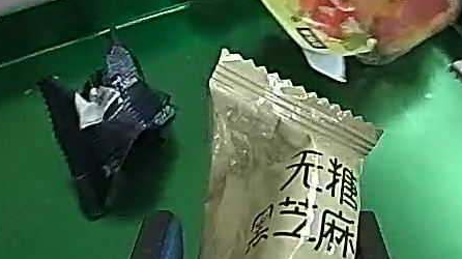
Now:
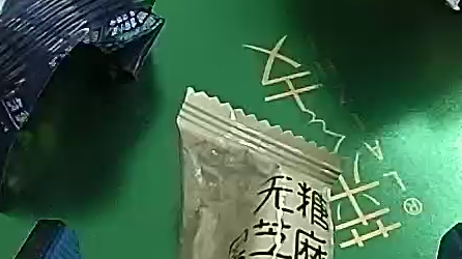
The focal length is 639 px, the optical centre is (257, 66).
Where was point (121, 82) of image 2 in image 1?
[158, 142]
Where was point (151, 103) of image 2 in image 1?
[176, 149]
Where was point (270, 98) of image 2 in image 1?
hidden
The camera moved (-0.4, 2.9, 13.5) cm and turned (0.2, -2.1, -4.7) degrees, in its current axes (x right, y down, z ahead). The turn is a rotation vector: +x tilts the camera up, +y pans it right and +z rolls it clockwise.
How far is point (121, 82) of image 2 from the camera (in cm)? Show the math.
Same point in image 1: (158, 142)
Lens distortion: small
Without the rotation = (158, 142) rotated by (-0.2, 2.1, 4.7) degrees = (176, 136)
Shift in x = 176 − 121 = 55 px
Pixels from centre = 176 − 257 = -81 px
Depth = (focal length × move right − pixels from centre × move ahead) / shift = (639 × (-0.4) − (-81) × 13.5) / 55 = (-255.6 − (-1093.5)) / 55 = 837.9 / 55 = 15.2 cm
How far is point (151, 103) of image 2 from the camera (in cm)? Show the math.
Same point in image 1: (176, 149)
Lens distortion: small
Without the rotation = (176, 149) rotated by (-0.2, 2.1, 4.7) degrees = (193, 145)
Shift in x = 193 − 151 = 42 px
Pixels from centre = 193 − 257 = -64 px
Depth = (focal length × move right − pixels from centre × move ahead) / shift = (639 × (-0.4) − (-64) × 13.5) / 42 = (-255.6 − (-864)) / 42 = 608.4 / 42 = 14.5 cm
